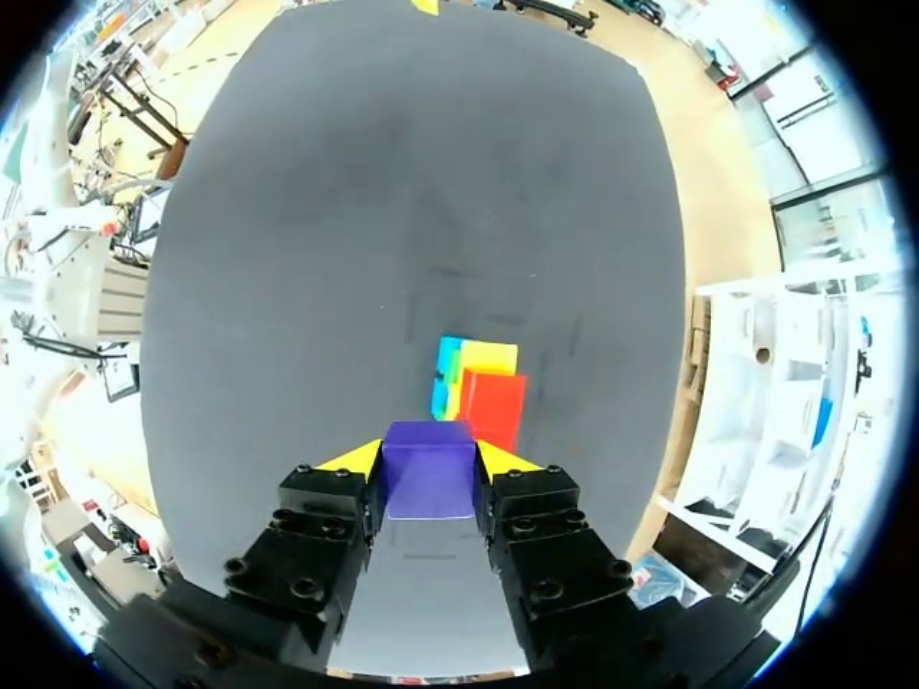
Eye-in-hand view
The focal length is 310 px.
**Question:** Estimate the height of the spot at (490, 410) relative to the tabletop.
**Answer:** 11.1 centimeters

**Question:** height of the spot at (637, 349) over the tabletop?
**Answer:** 0.0 centimeters

